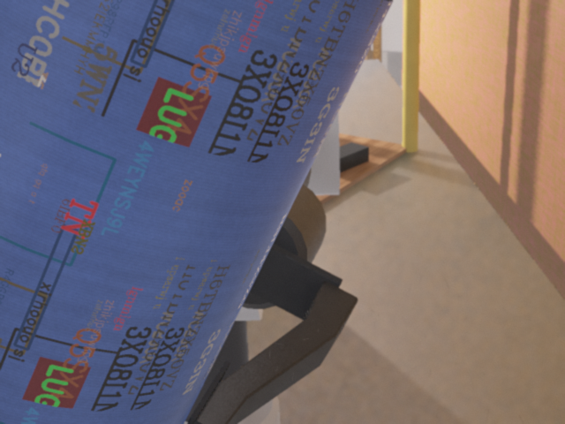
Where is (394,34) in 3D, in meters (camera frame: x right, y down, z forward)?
(0.349, -0.554, 2.858)

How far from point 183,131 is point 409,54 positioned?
961 mm

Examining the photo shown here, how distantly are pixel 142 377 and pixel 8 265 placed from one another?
36 mm

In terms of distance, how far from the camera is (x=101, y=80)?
5.76 inches

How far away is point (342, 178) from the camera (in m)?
1.043

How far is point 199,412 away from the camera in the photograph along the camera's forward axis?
22.7cm

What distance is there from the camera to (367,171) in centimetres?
106.0

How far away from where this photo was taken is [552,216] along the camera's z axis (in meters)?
0.919

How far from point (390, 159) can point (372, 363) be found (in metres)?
0.444

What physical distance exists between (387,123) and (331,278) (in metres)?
0.927

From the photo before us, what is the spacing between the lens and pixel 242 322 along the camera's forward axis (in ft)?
1.858

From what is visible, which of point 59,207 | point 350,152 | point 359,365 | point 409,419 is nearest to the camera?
point 59,207

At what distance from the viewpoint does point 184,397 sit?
193mm

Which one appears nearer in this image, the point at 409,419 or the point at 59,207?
the point at 59,207

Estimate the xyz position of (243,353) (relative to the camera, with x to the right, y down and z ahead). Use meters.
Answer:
(-0.025, 0.089, 0.574)

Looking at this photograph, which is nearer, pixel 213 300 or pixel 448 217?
pixel 213 300

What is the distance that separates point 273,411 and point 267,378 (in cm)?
34.6

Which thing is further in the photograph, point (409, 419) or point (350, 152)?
point (350, 152)

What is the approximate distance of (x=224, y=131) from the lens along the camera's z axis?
6.12 inches

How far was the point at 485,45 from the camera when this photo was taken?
1103mm

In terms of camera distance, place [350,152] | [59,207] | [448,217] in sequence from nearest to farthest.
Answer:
[59,207]
[448,217]
[350,152]

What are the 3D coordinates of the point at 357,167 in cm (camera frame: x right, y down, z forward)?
(8.9, -5.2, 107.5)
